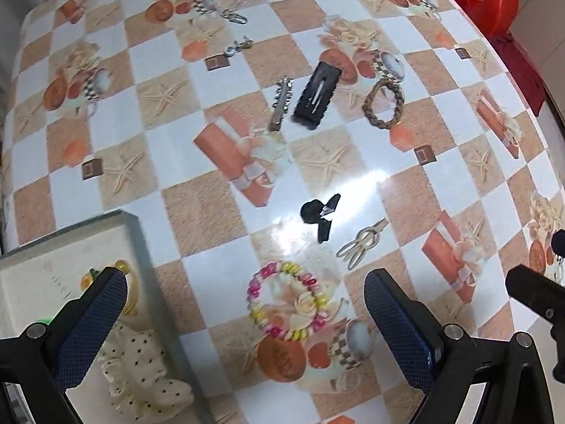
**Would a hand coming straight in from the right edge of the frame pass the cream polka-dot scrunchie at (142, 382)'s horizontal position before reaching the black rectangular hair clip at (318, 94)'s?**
No.

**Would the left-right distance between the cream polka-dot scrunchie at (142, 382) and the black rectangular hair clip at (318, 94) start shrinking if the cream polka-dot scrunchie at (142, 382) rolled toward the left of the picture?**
No.

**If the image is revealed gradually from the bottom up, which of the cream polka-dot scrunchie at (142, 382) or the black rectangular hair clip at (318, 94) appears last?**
The black rectangular hair clip.

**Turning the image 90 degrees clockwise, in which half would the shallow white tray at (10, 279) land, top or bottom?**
Top.

